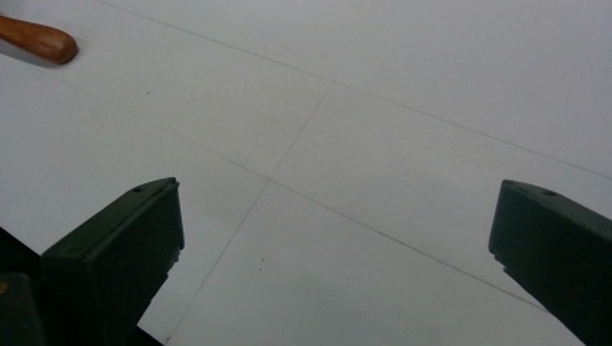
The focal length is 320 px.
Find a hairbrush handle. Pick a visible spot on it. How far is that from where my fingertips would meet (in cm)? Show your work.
Where the fingertips would meet: pixel (330, 191), depth ≈ 11.2 cm
Hairbrush handle: pixel (39, 38), depth ≈ 25.8 cm
Forward = object depth − fingertip depth = 25.8 − 11.2 = 14.6 cm
Right of the fingertips ≈ -22.9 cm
Down from the fingertips ≈ -11.8 cm
Straight-line distance = √(forward² + right² + down²) = √(14.6² + (-22.9)² + (-11.8)²) = 29.6 cm
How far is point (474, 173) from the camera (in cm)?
19.7
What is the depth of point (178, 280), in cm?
18.1
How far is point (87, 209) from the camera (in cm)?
20.5
